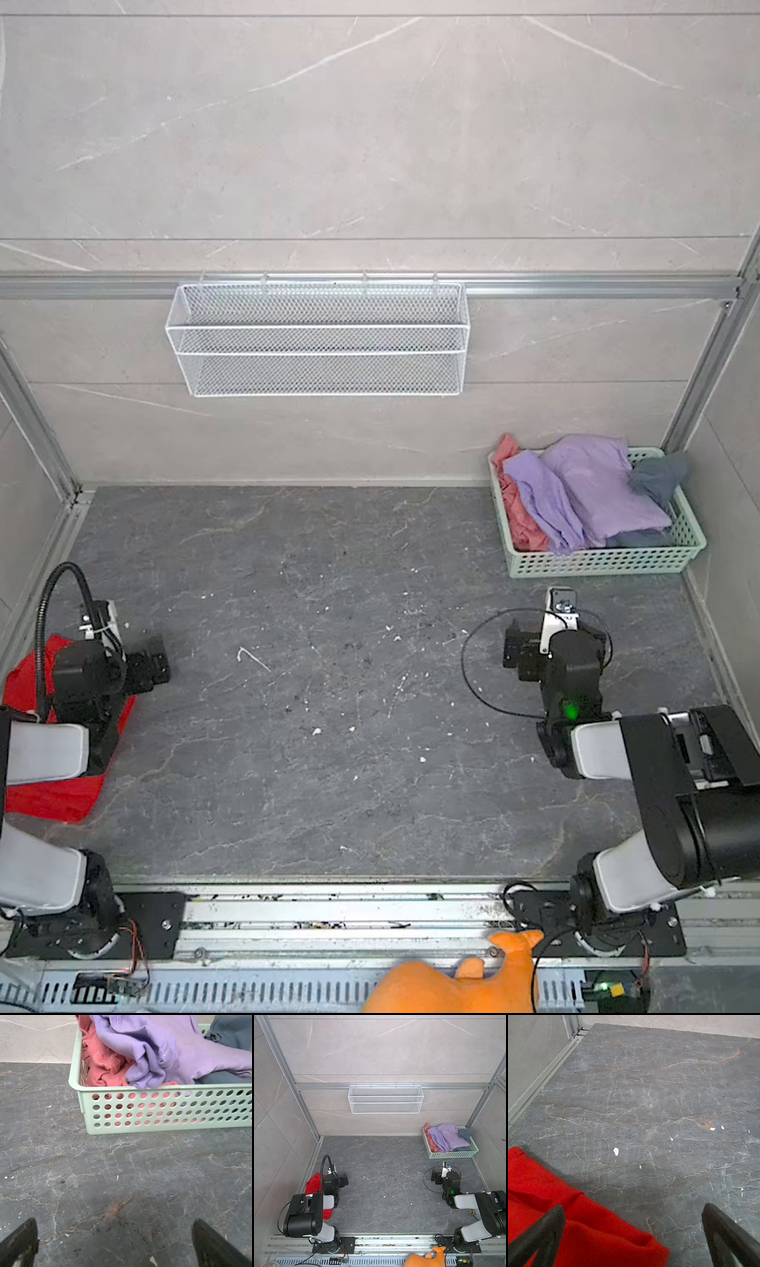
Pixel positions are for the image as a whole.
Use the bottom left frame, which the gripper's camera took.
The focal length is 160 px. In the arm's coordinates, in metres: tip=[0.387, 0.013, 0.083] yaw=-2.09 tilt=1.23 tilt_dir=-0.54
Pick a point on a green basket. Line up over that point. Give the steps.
Green basket: pixel (192, 1110)
Spot straight below the gripper: (110, 1251)
Gap right in the image ~ 0.111 m
Gap up in the image ~ 0.148 m
Image right, in the arm's axes = (cos(yaw), sin(yaw)) = (cos(-2.09), sin(-2.09)) = (-0.496, -0.868)
Image up, in the arm's axes = (-sin(yaw), cos(yaw)) = (0.868, -0.496)
Move = gap right * image right + gap up * image up = 0.111 * (-0.496, -0.868) + 0.148 * (0.868, -0.496) = (0.073, -0.170) m
Goal = tip + move = (0.387, 0.013) + (0.073, -0.170) = (0.460, -0.157) m
Length of the move = sqrt(0.073**2 + (-0.170)**2) = 0.185 m
Already lined up (within 0.02 m)? 0.185 >= 0.02, so no
